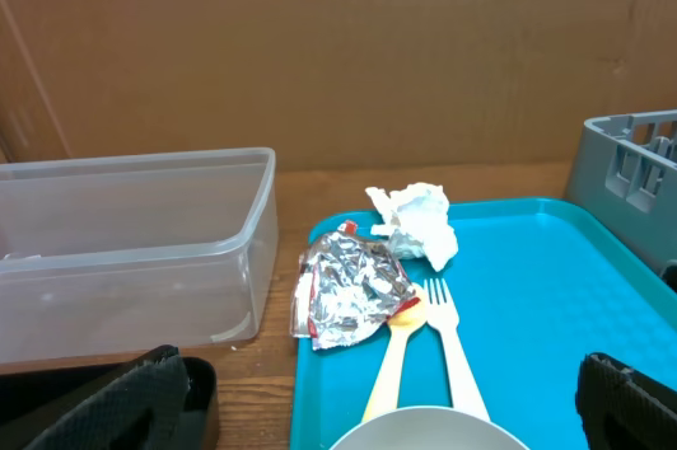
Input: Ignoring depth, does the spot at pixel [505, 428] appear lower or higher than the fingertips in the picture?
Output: lower
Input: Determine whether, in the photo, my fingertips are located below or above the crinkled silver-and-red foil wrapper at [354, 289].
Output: below
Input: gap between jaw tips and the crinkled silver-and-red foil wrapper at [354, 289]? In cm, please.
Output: approximately 22.2 centimeters
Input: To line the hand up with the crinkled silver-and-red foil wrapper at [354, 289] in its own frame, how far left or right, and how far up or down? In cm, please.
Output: left: 2.2 centimeters; down: 11.2 centimeters
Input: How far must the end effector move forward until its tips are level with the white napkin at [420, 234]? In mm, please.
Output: approximately 259 millimeters
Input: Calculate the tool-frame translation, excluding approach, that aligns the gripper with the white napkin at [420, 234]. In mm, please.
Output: right: 33 millimeters; down: 101 millimeters
